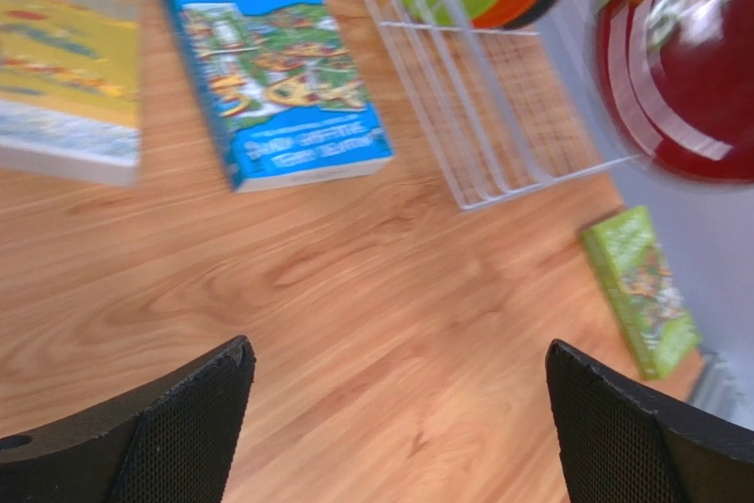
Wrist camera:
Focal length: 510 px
- Would a small pan to the right move the dark red floral plate located at 711,107 closer to the edge of the picture?
A: yes
B: no
- B
- If you push the blue book sideways from its right side, as seen from the camera, does it move toward the gripper or away from the gripper?
A: toward the gripper
B: away from the gripper
- B
